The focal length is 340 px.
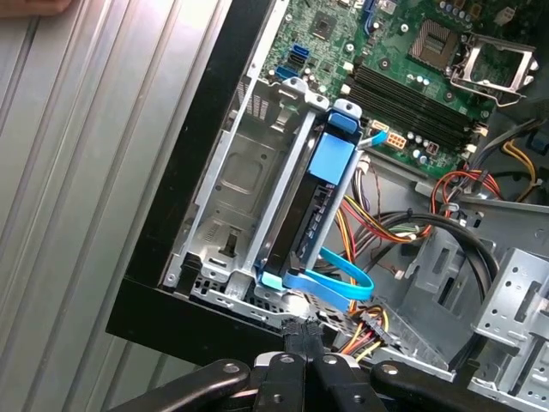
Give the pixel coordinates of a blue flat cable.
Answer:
[352, 289]

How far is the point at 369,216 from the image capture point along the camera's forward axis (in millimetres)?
292

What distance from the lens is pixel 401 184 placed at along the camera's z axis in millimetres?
367

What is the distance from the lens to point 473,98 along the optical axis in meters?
0.35

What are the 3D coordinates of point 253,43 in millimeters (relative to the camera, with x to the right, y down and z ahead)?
(-11, -89, 179)

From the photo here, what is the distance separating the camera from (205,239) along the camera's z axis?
25.6 cm

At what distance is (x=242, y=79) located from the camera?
18.3 centimetres

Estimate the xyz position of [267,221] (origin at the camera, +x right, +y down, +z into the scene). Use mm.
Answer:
(-5, 7, 210)

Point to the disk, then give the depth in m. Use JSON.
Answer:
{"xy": [330, 158], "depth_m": 0.205}

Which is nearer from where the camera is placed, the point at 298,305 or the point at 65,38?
the point at 298,305

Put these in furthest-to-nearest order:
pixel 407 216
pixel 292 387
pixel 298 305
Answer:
1. pixel 407 216
2. pixel 298 305
3. pixel 292 387

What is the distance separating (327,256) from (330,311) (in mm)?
42

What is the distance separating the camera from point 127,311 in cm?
19.0

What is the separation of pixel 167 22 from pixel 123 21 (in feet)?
0.14

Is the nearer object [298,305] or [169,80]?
[298,305]

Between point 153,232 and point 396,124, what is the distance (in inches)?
10.48

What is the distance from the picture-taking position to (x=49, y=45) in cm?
32.9

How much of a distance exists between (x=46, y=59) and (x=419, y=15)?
0.37 meters

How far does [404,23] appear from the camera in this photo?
1.101 ft
